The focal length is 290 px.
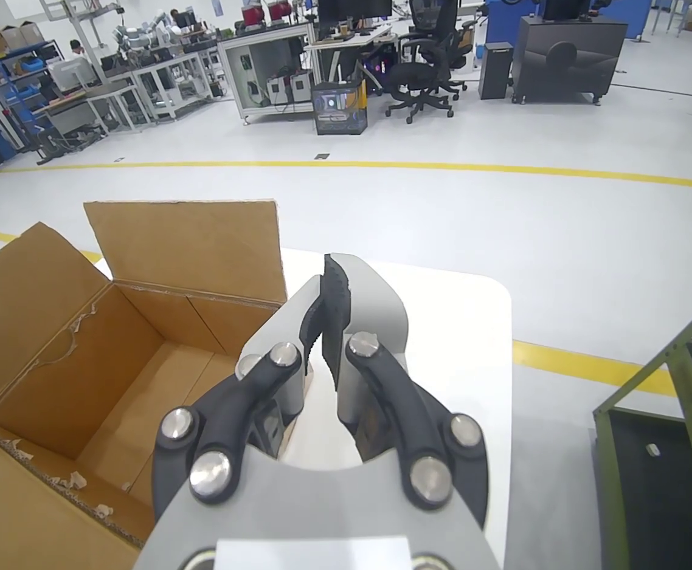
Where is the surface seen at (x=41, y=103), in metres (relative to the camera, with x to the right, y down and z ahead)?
(-4.486, -2.694, 3.621)

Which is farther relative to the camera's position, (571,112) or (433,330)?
(571,112)

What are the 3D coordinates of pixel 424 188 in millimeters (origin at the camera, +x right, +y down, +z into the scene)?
(510, -641, 1977)

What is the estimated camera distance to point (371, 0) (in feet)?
9.28

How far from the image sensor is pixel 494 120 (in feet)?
8.86

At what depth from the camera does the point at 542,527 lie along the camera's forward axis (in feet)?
2.54

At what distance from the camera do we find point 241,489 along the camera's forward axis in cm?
5.7

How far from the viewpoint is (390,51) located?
132.83 inches

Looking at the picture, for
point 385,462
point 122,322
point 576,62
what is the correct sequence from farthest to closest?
point 576,62, point 122,322, point 385,462

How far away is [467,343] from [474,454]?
0.42 meters

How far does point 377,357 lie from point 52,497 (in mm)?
330

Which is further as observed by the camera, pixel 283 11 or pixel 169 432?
pixel 283 11

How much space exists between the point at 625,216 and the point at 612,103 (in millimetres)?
2124

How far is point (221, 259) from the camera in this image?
336mm

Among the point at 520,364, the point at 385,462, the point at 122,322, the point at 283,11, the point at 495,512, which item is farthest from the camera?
the point at 283,11

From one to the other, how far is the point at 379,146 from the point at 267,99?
177.9 centimetres

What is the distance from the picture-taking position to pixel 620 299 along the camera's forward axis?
124.8 cm

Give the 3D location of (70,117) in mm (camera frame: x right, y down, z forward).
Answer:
(-4002, -2435, 3687)

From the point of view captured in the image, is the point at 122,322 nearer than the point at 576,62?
Yes

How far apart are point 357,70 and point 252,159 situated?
1.51 meters

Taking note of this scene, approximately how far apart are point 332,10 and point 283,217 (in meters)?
2.48

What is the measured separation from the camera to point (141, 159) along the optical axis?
3.16 metres

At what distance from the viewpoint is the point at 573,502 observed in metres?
0.81
